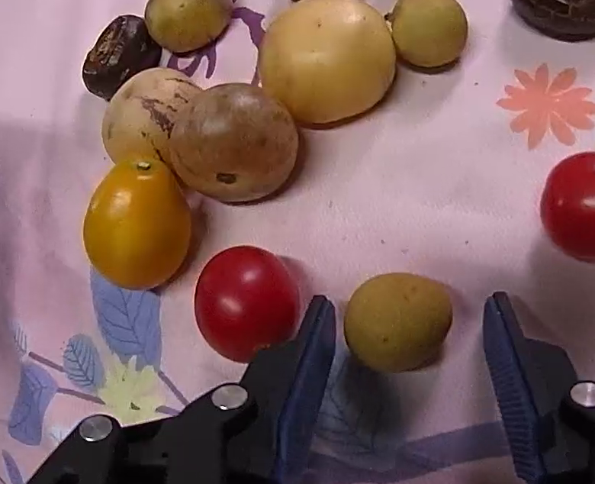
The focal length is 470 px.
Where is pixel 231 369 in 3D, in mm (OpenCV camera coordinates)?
(-22, 40, 145)

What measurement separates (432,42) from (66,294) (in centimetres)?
17.3

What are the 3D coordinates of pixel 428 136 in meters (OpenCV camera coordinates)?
(0.041, -0.034, 0.143)

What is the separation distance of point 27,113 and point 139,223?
6.62 inches

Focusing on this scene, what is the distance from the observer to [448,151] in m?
0.139

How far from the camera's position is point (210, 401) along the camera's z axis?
0.084 metres

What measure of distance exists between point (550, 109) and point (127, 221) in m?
0.137

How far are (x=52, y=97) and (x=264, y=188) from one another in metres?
0.172

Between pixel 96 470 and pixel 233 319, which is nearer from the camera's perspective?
pixel 96 470

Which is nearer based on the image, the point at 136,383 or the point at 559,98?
the point at 559,98

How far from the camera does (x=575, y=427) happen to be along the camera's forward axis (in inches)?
2.58

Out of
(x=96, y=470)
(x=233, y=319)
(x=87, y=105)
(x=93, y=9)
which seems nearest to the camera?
(x=96, y=470)

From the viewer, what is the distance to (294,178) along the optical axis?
0.512 ft

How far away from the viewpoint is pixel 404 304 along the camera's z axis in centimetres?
11.1

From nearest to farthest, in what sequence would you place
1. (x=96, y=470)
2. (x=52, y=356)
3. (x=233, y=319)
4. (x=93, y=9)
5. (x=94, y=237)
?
(x=96, y=470)
(x=233, y=319)
(x=94, y=237)
(x=52, y=356)
(x=93, y=9)

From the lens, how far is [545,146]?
12.7 centimetres

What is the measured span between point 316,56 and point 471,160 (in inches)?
2.26

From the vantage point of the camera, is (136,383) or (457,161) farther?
(136,383)

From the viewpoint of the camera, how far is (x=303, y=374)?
94 millimetres

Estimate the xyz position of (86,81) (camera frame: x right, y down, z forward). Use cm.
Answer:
(-10.6, -7.2, 20.3)

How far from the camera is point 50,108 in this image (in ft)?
0.760

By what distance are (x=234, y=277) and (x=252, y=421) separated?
4.9cm

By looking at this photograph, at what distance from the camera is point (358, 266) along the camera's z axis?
0.139 m
